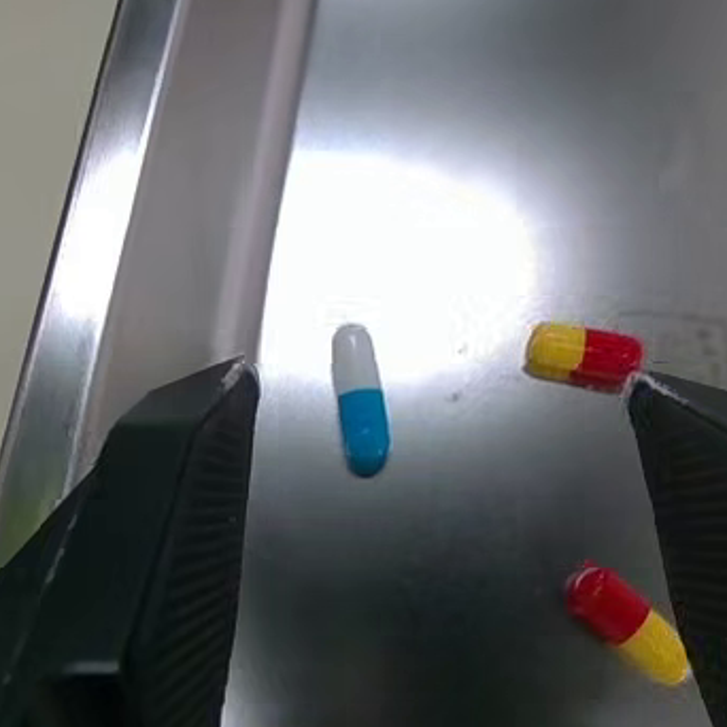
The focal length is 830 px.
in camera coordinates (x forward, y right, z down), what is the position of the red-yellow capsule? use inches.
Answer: (5.6, 1.3, 0.2)
